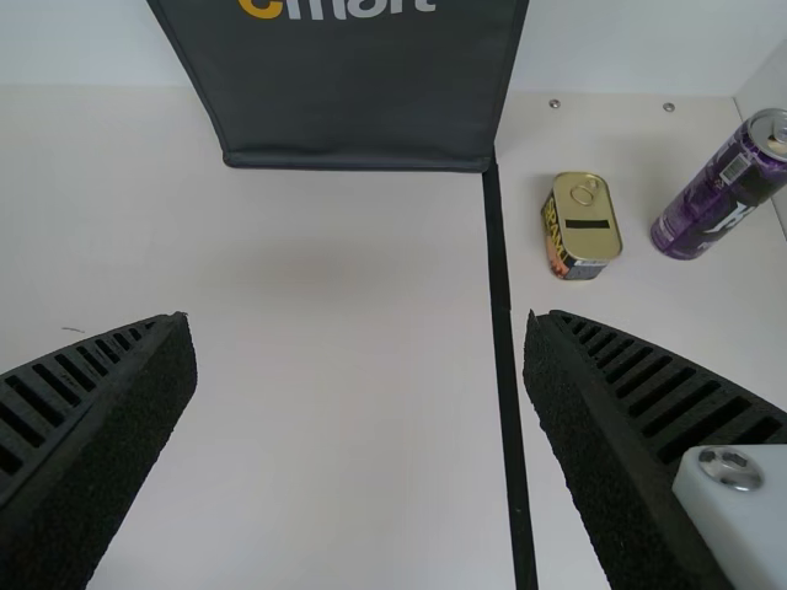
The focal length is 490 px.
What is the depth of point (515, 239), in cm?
51.0
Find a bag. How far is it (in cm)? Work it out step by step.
Pixel: (357, 92)
Opposite edges: (193, 86), (507, 86)
Span in pixels = 507 − 193 = 314 px
True span ≈ 29.4 cm
Depth = focal length × true span ÷ span in pixels = 490 × 29.4 ÷ 314 = 45.9 cm
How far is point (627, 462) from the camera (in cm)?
6.9
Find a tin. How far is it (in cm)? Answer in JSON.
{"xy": [581, 228], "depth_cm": 46.2}
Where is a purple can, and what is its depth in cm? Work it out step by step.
Pixel: (724, 191)
Opposite edges: (706, 165), (753, 208)
Span in pixels = √((753 − 706)² + (208 − 165)²) = 64 px
True span ≈ 5.2 cm
Depth = focal length × true span ÷ span in pixels = 490 × 5.2 ÷ 64 = 39.8 cm
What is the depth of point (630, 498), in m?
0.067
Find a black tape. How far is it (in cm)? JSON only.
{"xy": [502, 309], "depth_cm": 47.6}
